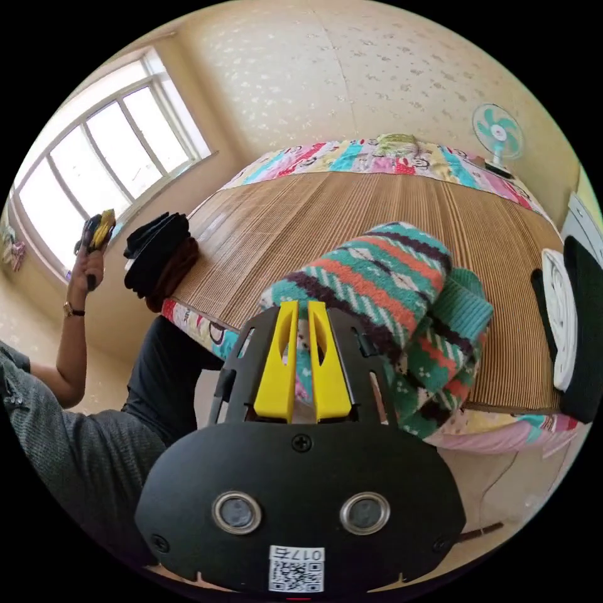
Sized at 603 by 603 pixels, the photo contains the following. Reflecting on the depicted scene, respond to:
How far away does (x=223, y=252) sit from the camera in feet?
1.906

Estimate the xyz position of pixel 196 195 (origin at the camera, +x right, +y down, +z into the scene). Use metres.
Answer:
(-1.006, -1.076, 1.290)

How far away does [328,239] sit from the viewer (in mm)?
457

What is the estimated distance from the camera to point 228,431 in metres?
0.046

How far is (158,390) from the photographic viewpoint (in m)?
0.367

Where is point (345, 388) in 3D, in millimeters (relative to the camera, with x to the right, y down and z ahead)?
(18, 33, 67)

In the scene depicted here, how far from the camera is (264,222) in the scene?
1.966ft

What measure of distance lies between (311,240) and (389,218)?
0.238 meters

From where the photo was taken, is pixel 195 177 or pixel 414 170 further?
pixel 195 177

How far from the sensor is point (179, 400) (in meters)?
0.406

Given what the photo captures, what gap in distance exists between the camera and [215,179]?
1.356 m

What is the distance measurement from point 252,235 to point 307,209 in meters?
0.217

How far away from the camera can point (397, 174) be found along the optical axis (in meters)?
0.570

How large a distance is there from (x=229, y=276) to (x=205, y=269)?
0.155 m

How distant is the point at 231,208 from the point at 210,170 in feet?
3.723

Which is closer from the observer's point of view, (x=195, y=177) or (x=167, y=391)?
(x=167, y=391)

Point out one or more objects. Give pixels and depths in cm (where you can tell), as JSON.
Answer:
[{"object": "woven mat", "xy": [352, 207], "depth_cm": 51.0}, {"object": "green sweater", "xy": [402, 314]}]

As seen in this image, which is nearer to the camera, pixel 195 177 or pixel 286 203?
pixel 286 203
